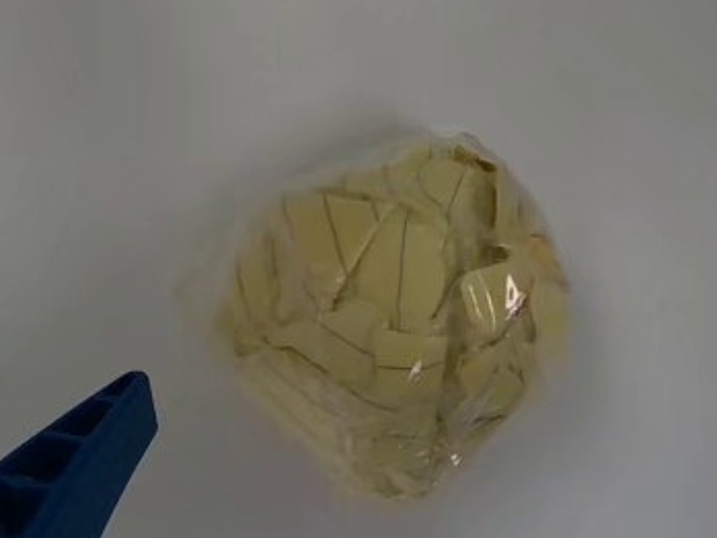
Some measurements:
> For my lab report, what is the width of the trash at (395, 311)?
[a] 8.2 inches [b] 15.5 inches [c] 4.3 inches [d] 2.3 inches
[d] 2.3 inches
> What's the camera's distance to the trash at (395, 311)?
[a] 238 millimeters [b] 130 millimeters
[b] 130 millimeters
